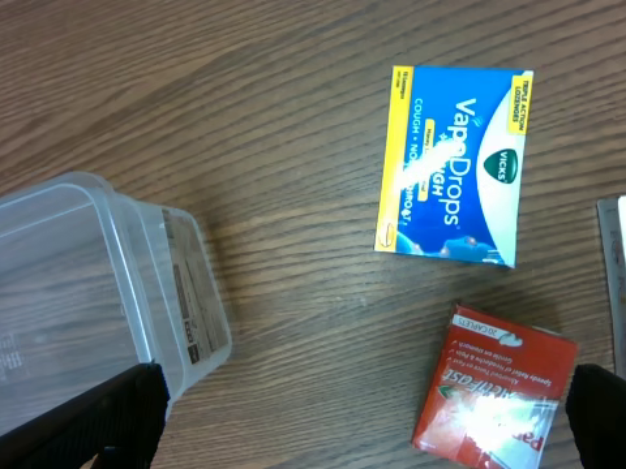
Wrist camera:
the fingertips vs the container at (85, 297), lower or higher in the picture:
Lower.
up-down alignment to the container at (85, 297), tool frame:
Down: 101 millimetres.
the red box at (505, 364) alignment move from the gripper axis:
Right: 79 millimetres and down: 92 millimetres.
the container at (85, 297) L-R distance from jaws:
Left: 205 millimetres.
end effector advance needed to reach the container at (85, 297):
189 millimetres.
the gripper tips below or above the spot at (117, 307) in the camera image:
Below.
